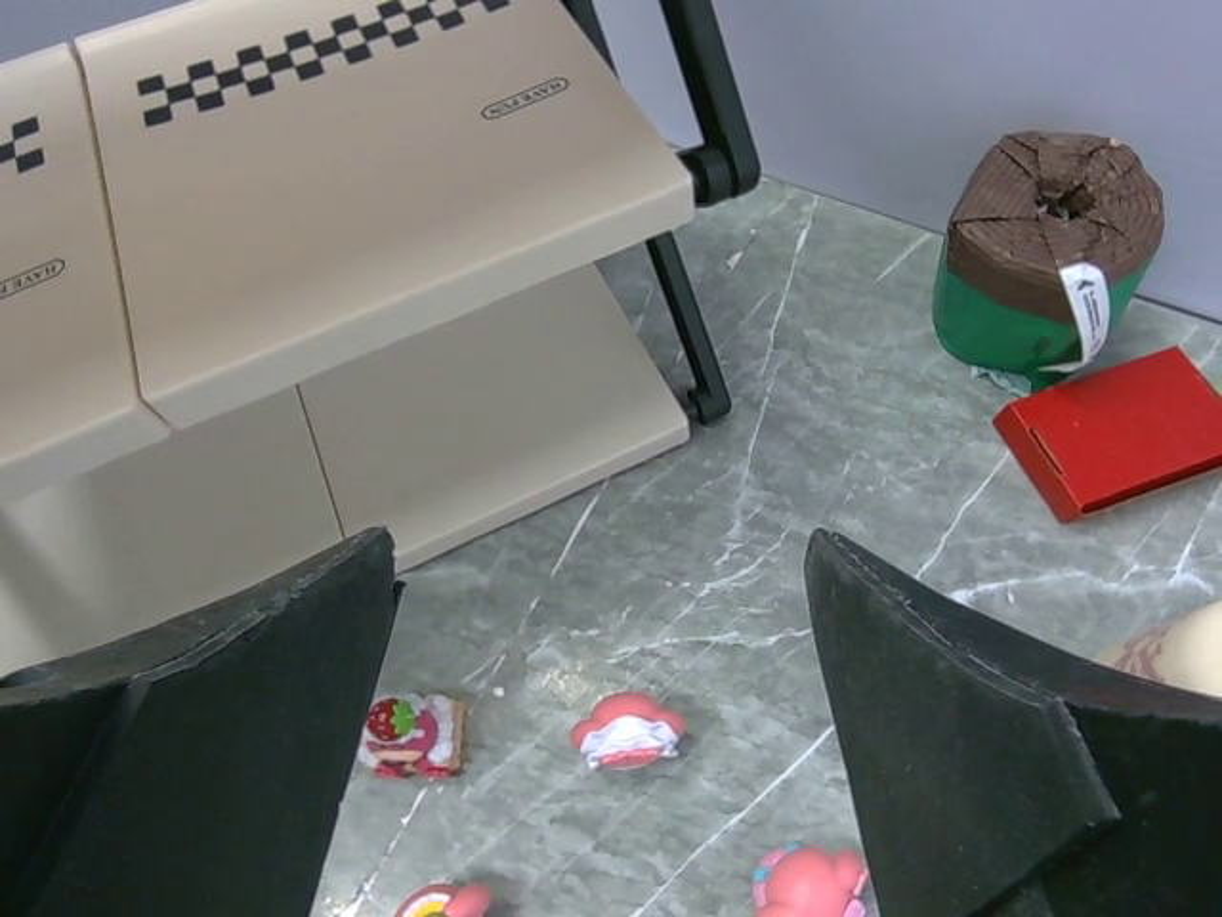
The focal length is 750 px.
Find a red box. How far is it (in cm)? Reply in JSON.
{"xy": [1104, 438], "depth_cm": 46.7}
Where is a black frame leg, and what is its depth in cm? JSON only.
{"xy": [711, 396], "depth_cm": 49.9}
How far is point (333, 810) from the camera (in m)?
0.119
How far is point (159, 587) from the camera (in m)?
0.462
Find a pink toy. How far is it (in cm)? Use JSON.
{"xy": [631, 730], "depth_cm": 37.7}
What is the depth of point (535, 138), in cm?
32.5
